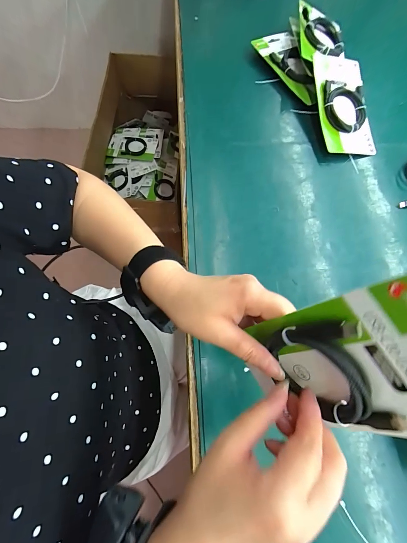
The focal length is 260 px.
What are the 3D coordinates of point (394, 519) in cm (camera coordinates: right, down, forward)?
(21.5, 27.8, 29.5)

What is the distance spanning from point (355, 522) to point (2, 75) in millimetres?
1678

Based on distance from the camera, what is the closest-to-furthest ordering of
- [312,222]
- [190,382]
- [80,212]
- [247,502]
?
[247,502] → [80,212] → [190,382] → [312,222]

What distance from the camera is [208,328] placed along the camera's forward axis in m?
0.212

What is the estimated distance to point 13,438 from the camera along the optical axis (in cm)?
17.9

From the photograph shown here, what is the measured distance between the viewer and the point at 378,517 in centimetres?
29.5

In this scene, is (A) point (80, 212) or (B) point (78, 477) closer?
(B) point (78, 477)

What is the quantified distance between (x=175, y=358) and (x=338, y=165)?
445 millimetres

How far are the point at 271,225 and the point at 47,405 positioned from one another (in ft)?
1.139

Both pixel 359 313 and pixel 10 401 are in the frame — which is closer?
pixel 359 313

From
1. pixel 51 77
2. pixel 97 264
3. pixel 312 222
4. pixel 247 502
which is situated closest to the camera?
pixel 247 502

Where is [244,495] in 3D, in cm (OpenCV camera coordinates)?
(2.4, 13.4, 15.7)

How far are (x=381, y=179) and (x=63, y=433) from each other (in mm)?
561

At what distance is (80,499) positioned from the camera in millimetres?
225

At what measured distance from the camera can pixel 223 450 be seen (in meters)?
0.181

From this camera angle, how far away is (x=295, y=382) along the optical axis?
0.224 metres

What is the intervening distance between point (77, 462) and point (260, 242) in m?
0.327

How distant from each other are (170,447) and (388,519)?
31.8 centimetres

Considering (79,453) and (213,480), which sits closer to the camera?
(213,480)

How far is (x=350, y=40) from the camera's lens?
102.0 cm

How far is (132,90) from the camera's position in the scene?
107.7 centimetres

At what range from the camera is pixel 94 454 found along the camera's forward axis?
9.74 inches

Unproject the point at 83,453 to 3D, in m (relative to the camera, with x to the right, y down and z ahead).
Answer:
(-0.105, 0.159, 0.230)
